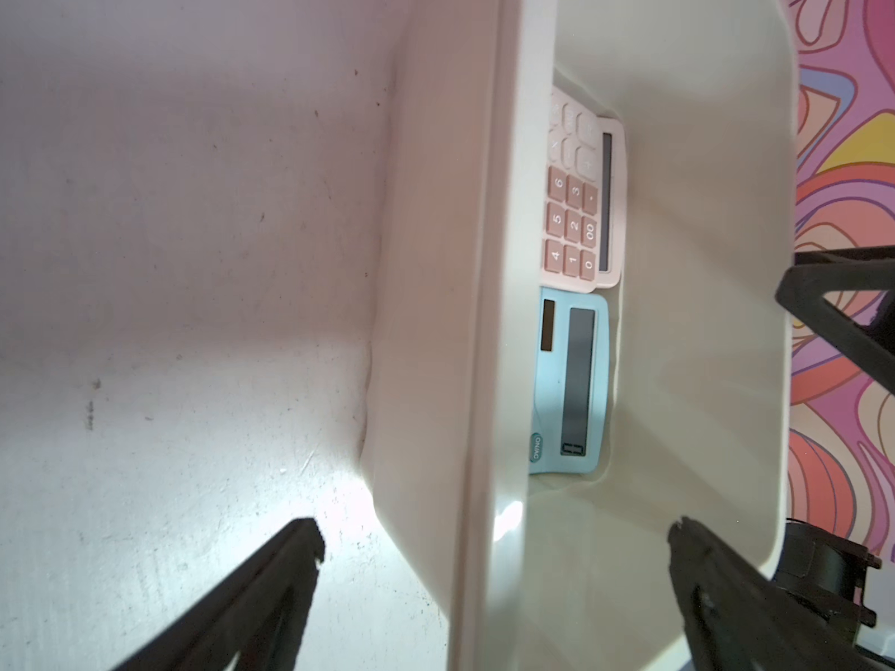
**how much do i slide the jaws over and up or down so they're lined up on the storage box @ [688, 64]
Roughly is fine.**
0.12 metres to the right, 0.12 metres up

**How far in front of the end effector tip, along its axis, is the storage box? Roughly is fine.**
Approximately 0.21 metres

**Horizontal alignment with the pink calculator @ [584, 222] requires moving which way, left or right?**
Right

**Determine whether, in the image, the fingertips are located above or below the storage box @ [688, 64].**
Below

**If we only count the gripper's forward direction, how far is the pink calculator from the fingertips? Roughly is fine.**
Approximately 0.19 metres

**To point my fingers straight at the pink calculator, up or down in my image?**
Up

